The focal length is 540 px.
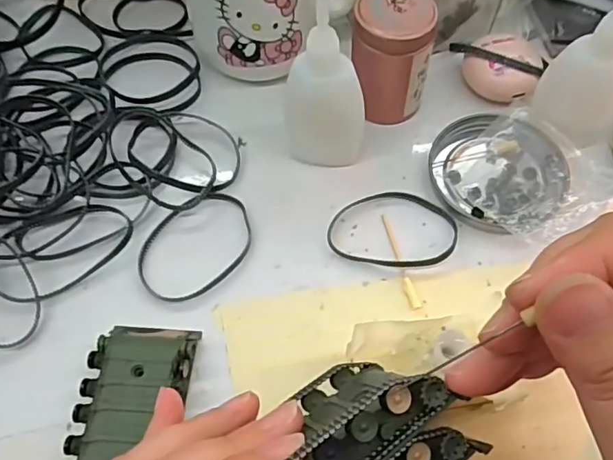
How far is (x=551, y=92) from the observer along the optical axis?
30.6 centimetres

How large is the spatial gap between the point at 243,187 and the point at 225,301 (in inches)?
2.69

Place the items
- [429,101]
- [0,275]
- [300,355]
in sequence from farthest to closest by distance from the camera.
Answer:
1. [429,101]
2. [0,275]
3. [300,355]

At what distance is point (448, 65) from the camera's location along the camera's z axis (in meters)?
0.358

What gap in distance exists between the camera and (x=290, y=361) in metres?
0.264

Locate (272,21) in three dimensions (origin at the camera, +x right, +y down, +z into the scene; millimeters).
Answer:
(-18, -116, 318)

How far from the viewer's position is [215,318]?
27.7cm

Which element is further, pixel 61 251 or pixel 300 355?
pixel 61 251

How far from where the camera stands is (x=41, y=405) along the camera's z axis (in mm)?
256

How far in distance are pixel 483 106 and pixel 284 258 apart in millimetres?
158

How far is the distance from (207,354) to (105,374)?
1.78 inches

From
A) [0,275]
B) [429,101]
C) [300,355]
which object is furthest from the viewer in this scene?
[429,101]

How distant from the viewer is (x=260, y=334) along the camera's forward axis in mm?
271

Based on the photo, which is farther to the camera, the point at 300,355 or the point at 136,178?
the point at 136,178

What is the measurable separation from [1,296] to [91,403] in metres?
0.080

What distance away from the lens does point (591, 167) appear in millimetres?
308

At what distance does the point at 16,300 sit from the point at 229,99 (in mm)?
168

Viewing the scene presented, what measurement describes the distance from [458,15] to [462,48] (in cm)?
2.2

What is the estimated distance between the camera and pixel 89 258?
0.296m

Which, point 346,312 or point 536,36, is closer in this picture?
point 346,312

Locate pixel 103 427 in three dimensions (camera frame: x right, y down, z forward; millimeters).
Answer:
(-88, 87, 241)

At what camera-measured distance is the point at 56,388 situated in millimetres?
260

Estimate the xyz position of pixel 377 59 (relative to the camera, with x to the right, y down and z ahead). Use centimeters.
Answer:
(4.0, -9.4, 30.9)
